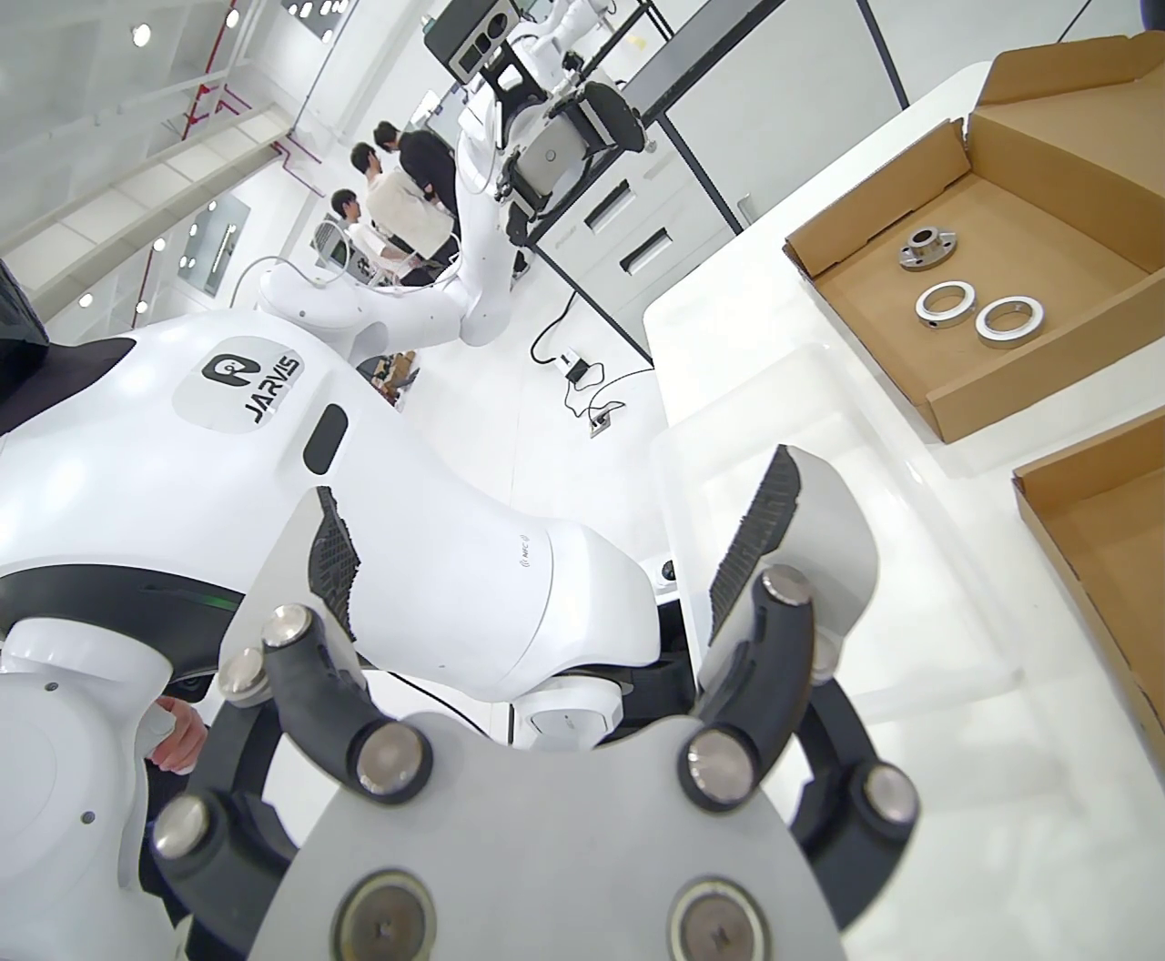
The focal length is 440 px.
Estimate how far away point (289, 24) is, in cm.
423.6
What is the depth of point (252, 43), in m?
4.34
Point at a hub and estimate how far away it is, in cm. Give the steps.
Position in the image: (926, 248)
Endpoints: (900, 263), (952, 232)
Span in the image = √((952 − 900)² + (263 − 232)²) = 61 px
True span ≈ 5.9 cm
Distance = focal length × true span ÷ span in the image = 440 × 5.9 ÷ 61 = 42.6 cm
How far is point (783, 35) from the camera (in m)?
0.68
